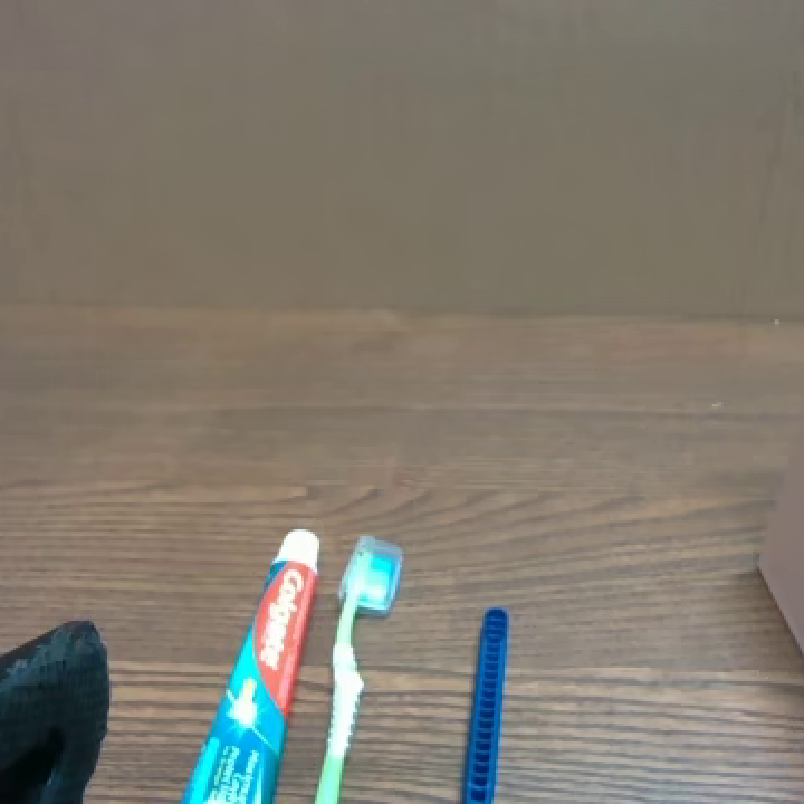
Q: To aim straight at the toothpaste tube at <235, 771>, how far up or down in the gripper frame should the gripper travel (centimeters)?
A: 14.7 cm down
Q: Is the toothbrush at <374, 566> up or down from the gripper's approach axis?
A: down
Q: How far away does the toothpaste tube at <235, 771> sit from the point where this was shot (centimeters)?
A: roughly 24.4 cm
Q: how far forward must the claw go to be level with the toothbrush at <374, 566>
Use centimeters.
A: roughly 19.5 cm
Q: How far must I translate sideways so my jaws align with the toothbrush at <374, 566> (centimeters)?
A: 4.3 cm left
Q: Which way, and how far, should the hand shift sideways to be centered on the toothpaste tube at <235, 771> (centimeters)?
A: 7.8 cm left
